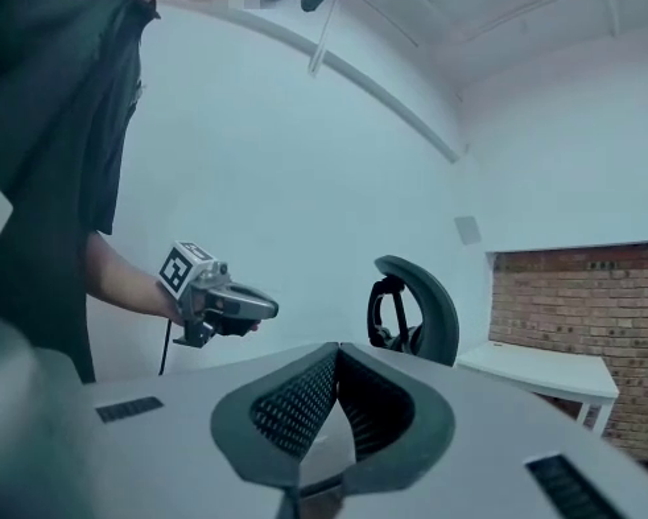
deeper object, the spot at (358, 233) vs the spot at (507, 337) ... the spot at (507, 337)
the spot at (231, 176)/the spot at (408, 243) farther from lens ... the spot at (408, 243)
more distant of the spot at (234, 94) / the spot at (317, 86) ... the spot at (317, 86)
lens-to-spot at (446, 260) distance ... 117.4 centimeters
the spot at (358, 233) to the spot at (231, 176) dist ... 52.3 centimeters
